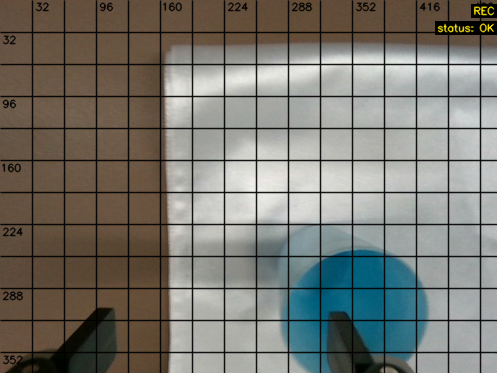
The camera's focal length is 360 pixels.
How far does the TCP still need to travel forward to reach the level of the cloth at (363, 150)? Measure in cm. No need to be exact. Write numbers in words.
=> Nine centimetres.
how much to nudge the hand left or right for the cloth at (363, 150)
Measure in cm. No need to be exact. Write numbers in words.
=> Nine centimetres right.
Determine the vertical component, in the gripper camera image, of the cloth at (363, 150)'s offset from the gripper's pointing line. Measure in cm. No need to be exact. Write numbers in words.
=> Eight centimetres up.
